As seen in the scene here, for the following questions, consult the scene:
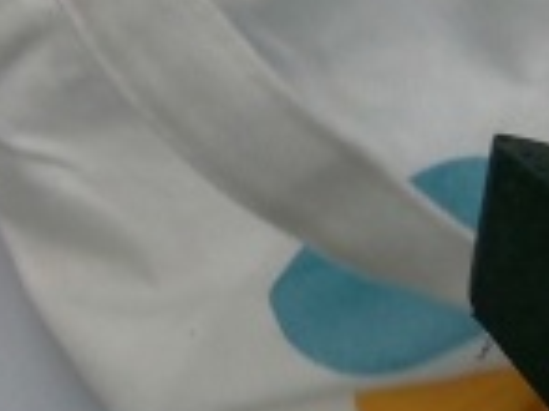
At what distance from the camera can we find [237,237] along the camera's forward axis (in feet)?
0.753

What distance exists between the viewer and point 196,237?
23.1 centimetres

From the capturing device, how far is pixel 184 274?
230 millimetres

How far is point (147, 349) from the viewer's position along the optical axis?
0.746 ft

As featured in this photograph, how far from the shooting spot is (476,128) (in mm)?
248

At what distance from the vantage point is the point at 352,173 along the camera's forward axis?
13.8 centimetres

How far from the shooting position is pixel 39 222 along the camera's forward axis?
0.240m

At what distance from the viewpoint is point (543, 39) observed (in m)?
0.254

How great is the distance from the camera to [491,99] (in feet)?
0.823
